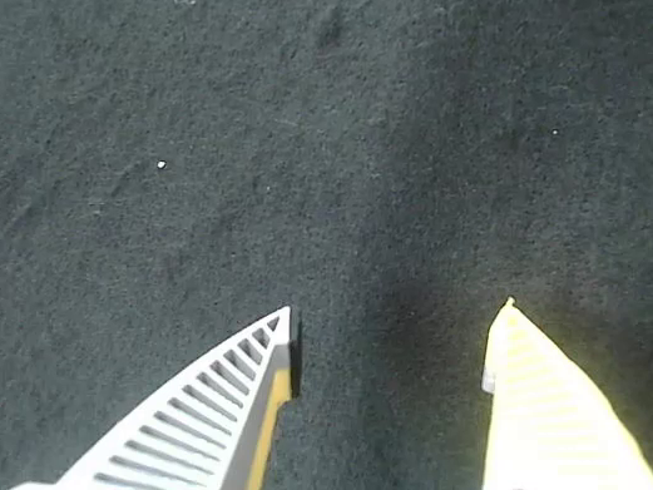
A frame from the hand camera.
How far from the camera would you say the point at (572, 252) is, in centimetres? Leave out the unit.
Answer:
13.8
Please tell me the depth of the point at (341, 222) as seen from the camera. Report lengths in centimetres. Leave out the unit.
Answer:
15.5
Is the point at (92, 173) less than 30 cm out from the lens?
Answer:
yes
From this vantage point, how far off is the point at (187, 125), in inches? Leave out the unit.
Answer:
6.9
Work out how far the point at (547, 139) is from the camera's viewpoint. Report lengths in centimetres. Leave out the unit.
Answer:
14.5
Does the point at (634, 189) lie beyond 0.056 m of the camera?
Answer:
yes
